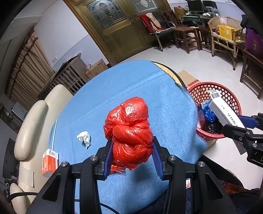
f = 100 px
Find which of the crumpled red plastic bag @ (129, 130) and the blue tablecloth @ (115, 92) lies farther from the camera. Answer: blue tablecloth
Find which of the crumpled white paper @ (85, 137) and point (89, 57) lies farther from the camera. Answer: point (89, 57)
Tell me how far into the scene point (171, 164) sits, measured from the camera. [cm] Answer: 7.0
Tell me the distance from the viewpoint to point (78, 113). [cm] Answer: 54.6
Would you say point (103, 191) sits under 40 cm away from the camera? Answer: yes
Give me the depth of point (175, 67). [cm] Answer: 139.3
